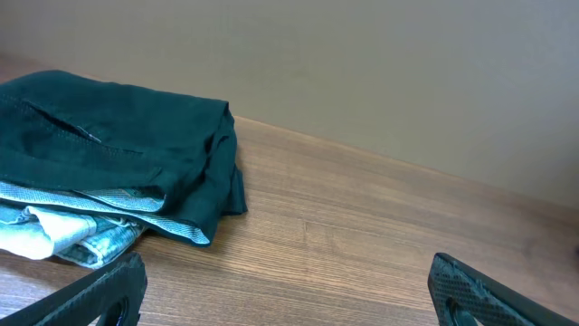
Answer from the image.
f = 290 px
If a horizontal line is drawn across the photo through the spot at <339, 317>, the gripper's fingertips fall above it.
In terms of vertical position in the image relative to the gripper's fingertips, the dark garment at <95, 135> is further up.
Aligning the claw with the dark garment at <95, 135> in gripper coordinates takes 20.4 centimeters to the left and 3.5 centimeters down.
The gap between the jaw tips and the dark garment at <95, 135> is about 29.9 centimeters.
